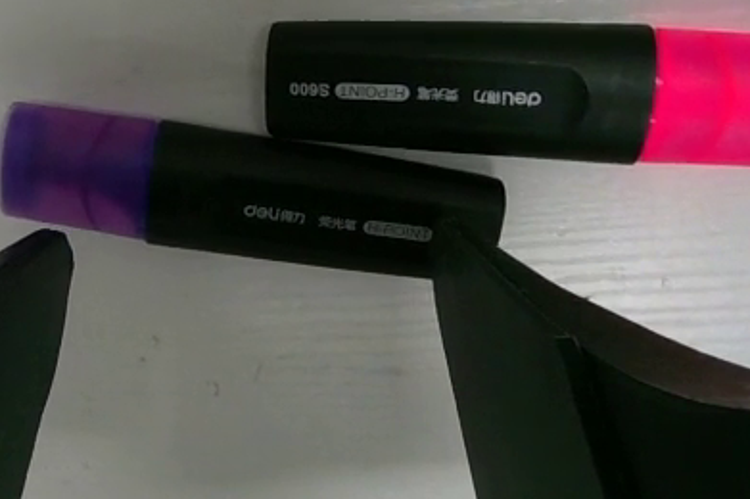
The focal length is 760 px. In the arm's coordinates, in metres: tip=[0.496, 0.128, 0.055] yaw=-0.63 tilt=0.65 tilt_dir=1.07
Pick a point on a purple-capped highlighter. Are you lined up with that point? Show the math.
Purple-capped highlighter: pixel (171, 185)
Spot straight below the gripper: (254, 227)
Offset right in the image: about -0.016 m
Offset up in the image: about 0.009 m
Image right, in the arm's axes = (cos(yaw), sin(yaw)) = (cos(-0.63), sin(-0.63)) = (0.808, -0.589)
Image up, in the arm's axes = (-sin(yaw), cos(yaw)) = (0.589, 0.808)
Move = offset right * image right + offset up * image up = -0.016 * (0.808, -0.589) + 0.009 * (0.589, 0.808) = (-0.008, 0.017) m
New position = tip + move = (0.496, 0.128) + (-0.008, 0.017) = (0.488, 0.145) m
Length of the move = sqrt((-0.008)^2 + 0.017^2) = 0.019 m
Lined up (within 0.02 m)? 0.019 < 0.02, so yes
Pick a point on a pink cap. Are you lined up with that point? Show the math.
Pink cap: pixel (743, 98)
Spot straight below the gripper: (254, 227)
Offset right in the image: about 0.092 m
Offset up in the image: about 0.027 m
Image right, in the arm's axes = (cos(yaw), sin(yaw)) = (cos(-0.63), sin(-0.63)) = (0.808, -0.589)
Image up, in the arm's axes = (-sin(yaw), cos(yaw)) = (0.589, 0.808)
Move = offset right * image right + offset up * image up = 0.092 * (0.808, -0.589) + 0.027 * (0.589, 0.808) = (0.090, -0.032) m
New position = tip + move = (0.496, 0.128) + (0.090, -0.032) = (0.586, 0.096) m
Length of the move = sqrt(0.090^2 + (-0.032)^2) = 0.096 m
Lined up (within 0.02 m)? 0.096 >= 0.02, so no
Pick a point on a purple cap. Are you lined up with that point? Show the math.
Purple cap: pixel (73, 166)
Spot straight below the gripper: (254, 227)
Offset right in the image: about -0.037 m
Offset up in the image: about 0.013 m
Image right, in the arm's axes = (cos(yaw), sin(yaw)) = (cos(-0.63), sin(-0.63)) = (0.808, -0.589)
Image up, in the arm's axes = (-sin(yaw), cos(yaw)) = (0.589, 0.808)
Move = offset right * image right + offset up * image up = -0.037 * (0.808, -0.589) + 0.013 * (0.589, 0.808) = (-0.022, 0.032) m
New position = tip + move = (0.496, 0.128) + (-0.022, 0.032) = (0.474, 0.160) m
Length of the move = sqrt((-0.022)^2 + 0.032^2) = 0.039 m
Lined up (within 0.02 m)? 0.039 >= 0.02, so no
